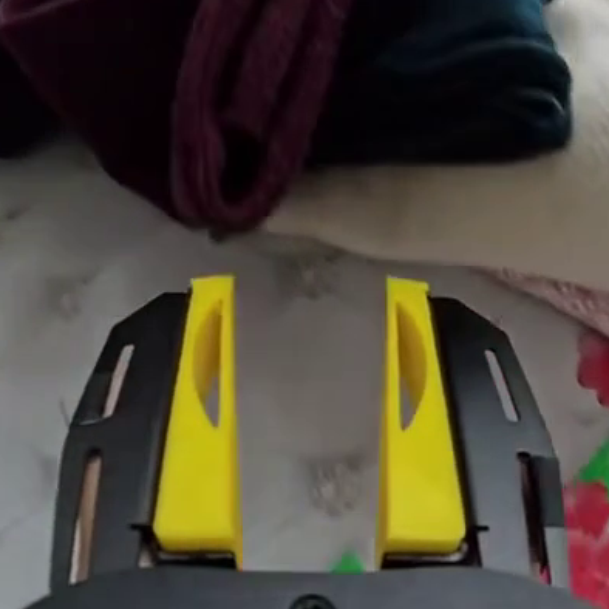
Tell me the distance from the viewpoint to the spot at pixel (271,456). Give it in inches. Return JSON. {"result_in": 10.9}
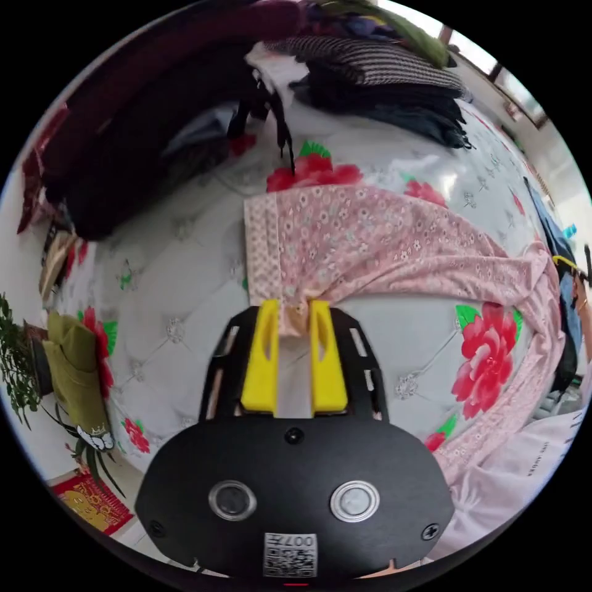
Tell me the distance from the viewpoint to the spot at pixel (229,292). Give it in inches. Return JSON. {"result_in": 7.7}
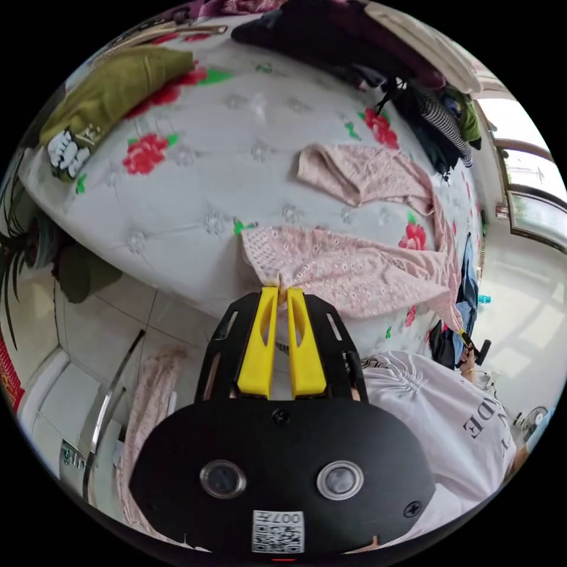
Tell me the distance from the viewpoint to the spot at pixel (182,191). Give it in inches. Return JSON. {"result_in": 7.4}
